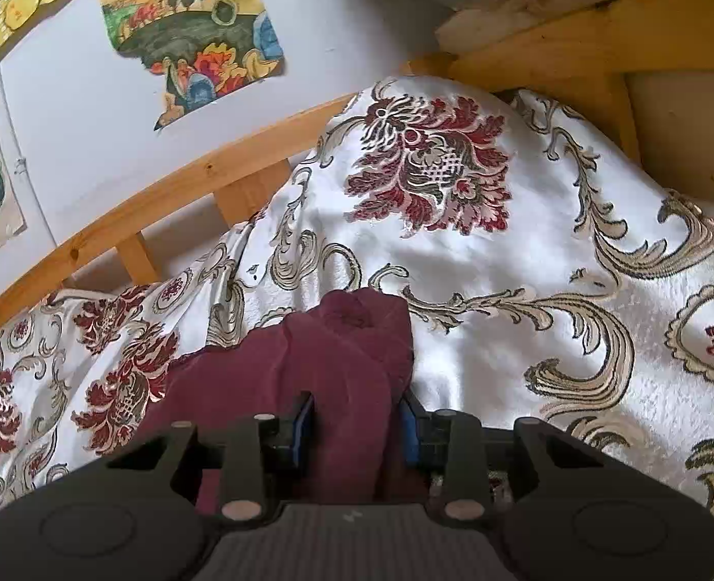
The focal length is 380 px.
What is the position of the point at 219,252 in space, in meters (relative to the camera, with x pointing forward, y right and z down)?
(0.475, -0.180, -0.051)

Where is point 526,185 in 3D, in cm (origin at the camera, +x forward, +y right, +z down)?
(26.8, 13.1, -8.3)

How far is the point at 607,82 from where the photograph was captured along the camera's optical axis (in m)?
0.207

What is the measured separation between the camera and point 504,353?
169 millimetres

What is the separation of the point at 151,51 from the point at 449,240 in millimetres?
588

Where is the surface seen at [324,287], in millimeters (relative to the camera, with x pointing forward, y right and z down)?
(283, -25, -2)

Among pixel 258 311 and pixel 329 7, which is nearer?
pixel 258 311

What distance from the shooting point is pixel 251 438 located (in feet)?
0.264

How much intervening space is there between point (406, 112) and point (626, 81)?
207mm

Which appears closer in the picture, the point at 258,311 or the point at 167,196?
the point at 258,311

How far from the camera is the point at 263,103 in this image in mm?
541

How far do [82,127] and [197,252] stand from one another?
33.8 centimetres

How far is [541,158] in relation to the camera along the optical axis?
0.270 m

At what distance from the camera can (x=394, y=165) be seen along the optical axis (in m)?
0.313

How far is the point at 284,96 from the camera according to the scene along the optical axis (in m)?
0.541

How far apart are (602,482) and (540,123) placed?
0.311 m

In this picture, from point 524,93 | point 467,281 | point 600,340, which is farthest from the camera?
point 524,93

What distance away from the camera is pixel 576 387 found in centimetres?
13.0

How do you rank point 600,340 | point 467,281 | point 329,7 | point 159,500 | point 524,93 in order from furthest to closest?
point 329,7
point 524,93
point 467,281
point 600,340
point 159,500

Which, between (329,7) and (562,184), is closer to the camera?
(562,184)

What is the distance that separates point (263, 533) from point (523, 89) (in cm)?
39.9

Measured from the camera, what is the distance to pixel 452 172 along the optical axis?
29.1cm

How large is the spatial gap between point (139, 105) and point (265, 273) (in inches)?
17.16
